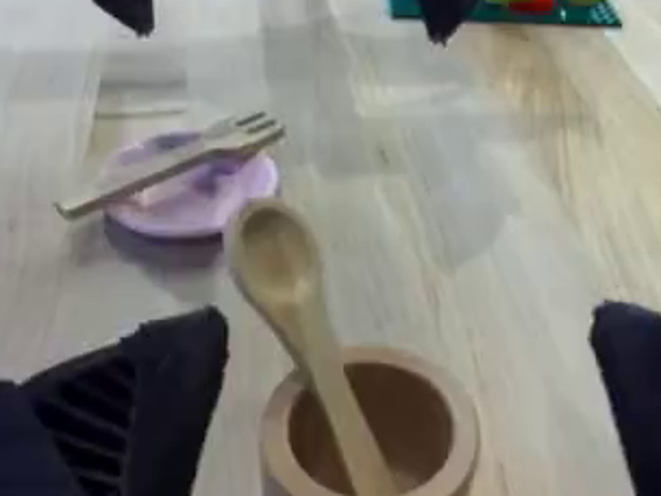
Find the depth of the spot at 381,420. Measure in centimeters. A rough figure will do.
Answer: 24
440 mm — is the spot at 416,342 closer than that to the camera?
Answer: Yes
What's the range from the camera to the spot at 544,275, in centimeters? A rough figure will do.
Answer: 34
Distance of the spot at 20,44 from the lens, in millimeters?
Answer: 484
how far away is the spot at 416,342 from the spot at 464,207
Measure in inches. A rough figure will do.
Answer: 4
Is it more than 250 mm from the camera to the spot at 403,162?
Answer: Yes
